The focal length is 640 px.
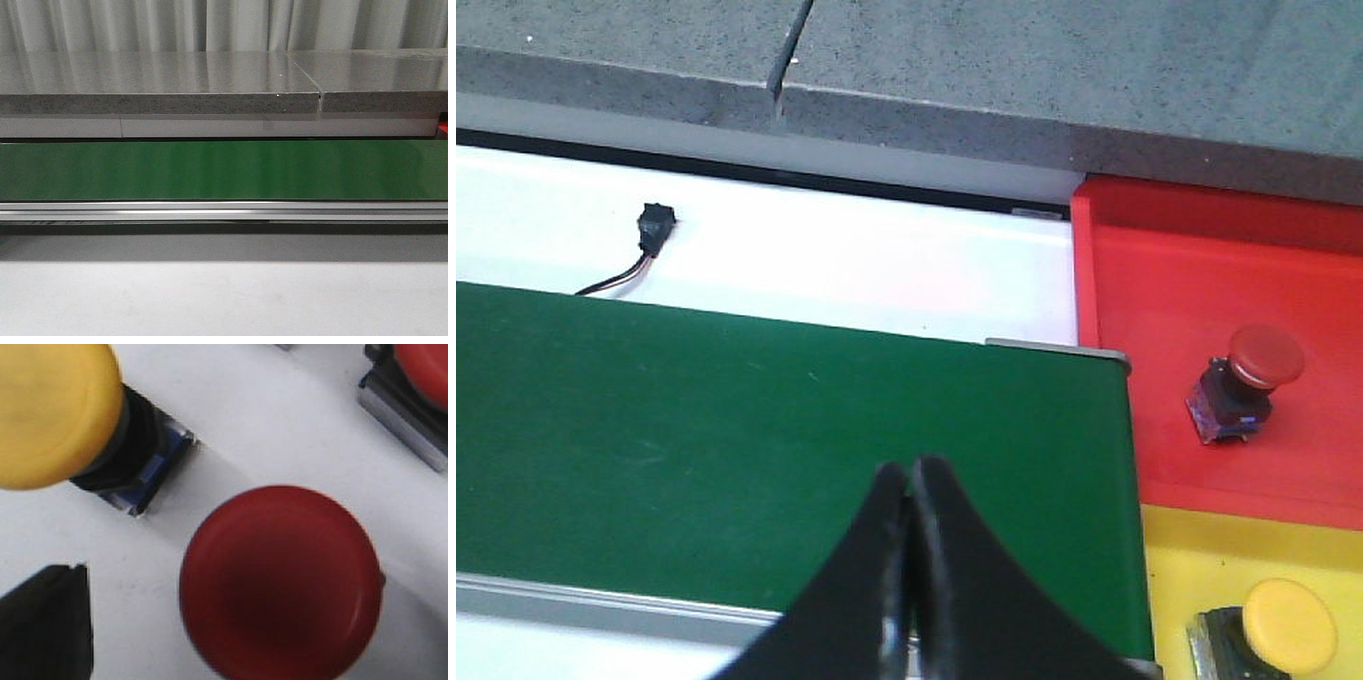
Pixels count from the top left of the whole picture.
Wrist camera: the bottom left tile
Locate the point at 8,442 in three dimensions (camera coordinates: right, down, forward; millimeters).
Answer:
(-42, -14, 131)

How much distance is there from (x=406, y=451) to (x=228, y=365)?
62mm

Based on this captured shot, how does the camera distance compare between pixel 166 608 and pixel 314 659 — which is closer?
pixel 314 659

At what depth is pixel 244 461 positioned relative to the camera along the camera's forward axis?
7.85 inches

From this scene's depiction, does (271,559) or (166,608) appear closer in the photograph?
(271,559)

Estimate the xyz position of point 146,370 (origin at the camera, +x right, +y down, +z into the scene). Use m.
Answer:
(-0.024, -0.045, 0.206)

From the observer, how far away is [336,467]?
0.195 m

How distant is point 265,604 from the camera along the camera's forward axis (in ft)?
0.395

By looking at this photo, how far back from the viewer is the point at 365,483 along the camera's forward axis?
0.194 meters

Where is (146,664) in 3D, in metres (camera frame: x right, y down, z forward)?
(-0.022, 0.045, 0.199)

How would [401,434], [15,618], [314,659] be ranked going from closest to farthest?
1. [15,618]
2. [314,659]
3. [401,434]

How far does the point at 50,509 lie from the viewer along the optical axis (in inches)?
8.16

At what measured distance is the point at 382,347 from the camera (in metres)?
0.156

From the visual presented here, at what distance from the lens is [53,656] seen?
3.95 inches

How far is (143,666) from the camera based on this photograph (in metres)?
0.199

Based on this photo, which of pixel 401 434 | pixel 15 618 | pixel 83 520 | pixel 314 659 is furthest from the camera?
pixel 83 520

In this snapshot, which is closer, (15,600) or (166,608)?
(15,600)

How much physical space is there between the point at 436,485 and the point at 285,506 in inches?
3.44

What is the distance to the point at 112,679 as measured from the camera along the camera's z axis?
200 millimetres

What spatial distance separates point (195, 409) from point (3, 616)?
12.2 cm

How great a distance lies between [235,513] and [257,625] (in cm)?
2.1

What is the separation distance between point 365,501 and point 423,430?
3.6cm

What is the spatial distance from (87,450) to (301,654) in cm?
5.7
